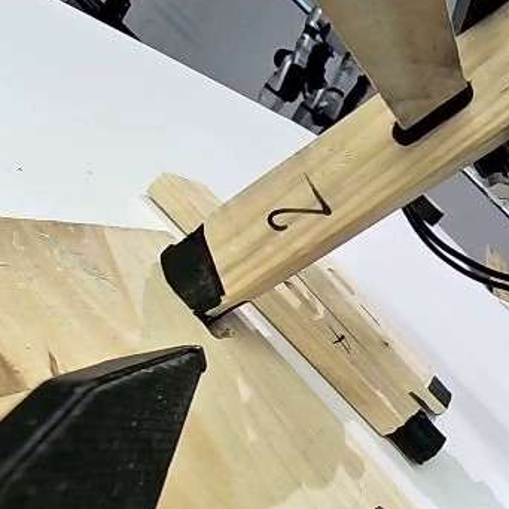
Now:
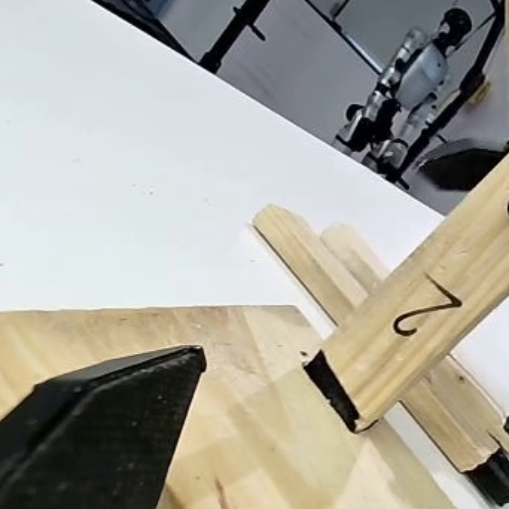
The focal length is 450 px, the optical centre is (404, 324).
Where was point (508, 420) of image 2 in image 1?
[433, 381]
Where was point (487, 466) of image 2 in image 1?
[406, 428]
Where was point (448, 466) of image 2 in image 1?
[364, 426]
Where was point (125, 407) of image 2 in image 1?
on the gripper
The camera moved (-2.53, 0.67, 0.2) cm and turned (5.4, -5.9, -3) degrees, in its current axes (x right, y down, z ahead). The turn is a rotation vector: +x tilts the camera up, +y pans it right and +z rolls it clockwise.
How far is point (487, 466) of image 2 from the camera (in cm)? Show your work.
In image 1: (406, 428)
Lens distortion: small
Corrected for the turn = (406, 428) rotated by (-5.4, 5.9, 3) degrees = (446, 476)
Shift in x = 446 − 487 = -41 px
Pixels from centre = 446 − 404 = 42 px
Depth = (focal length × move right − pixels from centre × move ahead) ÷ shift = (450 × (-2.53) − 42 × 0.2) ÷ (-41) = (-1138.5 − 8.4) ÷ (-41) = -1146.9 ÷ (-41) = 28.0 cm
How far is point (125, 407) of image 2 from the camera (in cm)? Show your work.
In image 1: it moves with the camera, so can't triangulate
Depth ≈ 7.2 cm
